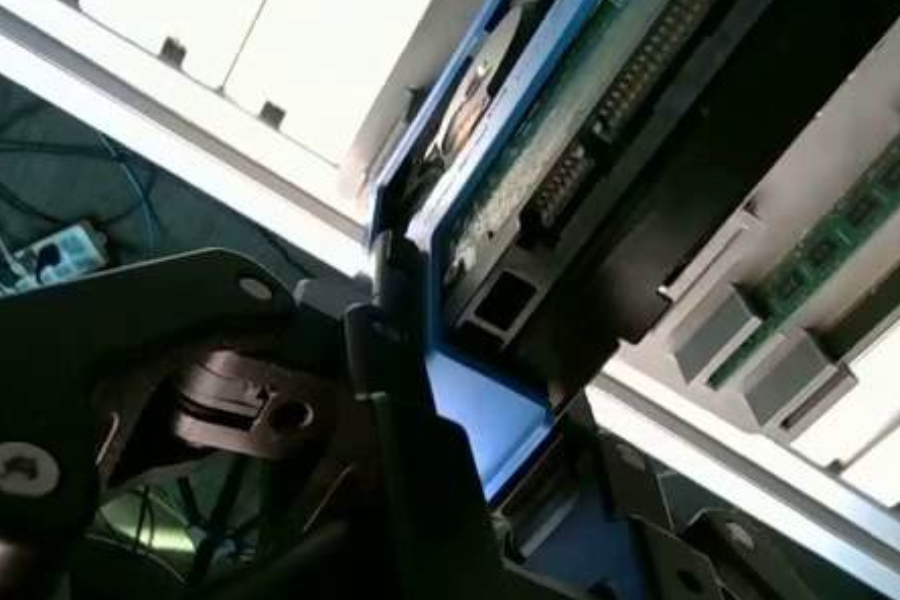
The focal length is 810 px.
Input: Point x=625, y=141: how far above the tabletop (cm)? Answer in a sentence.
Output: It's 17.5 centimeters up.
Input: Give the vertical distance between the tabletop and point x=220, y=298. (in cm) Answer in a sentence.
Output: It's 19.9 centimeters up.
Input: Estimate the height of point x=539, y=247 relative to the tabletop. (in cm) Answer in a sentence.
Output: It's 17.5 centimeters up.
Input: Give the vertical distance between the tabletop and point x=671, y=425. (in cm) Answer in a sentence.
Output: It's 0.0 centimeters up.
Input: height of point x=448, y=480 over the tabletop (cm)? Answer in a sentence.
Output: It's 22.1 centimeters up.
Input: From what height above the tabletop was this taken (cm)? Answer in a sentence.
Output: The camera is at 29.0 centimeters.
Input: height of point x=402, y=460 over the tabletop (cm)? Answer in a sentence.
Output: It's 22.0 centimeters up.
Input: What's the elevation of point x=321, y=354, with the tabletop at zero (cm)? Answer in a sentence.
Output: It's 19.4 centimeters up.
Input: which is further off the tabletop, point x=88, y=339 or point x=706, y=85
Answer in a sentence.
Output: It's point x=88, y=339.
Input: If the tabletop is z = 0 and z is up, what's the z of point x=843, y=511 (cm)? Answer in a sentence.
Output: Its height is 0.0 centimeters.
